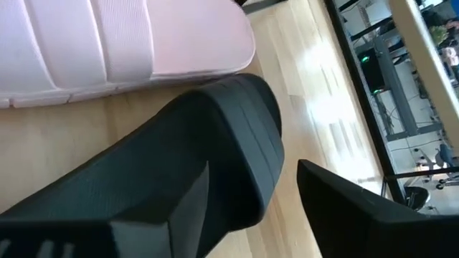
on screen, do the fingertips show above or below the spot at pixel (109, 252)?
Above.
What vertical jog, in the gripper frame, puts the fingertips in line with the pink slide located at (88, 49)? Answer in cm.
Up 5.3 centimeters.
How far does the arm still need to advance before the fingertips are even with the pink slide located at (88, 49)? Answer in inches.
0.6 inches.
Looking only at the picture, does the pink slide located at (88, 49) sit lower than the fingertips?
No.
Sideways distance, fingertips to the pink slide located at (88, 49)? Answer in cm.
Left 7.7 centimeters.
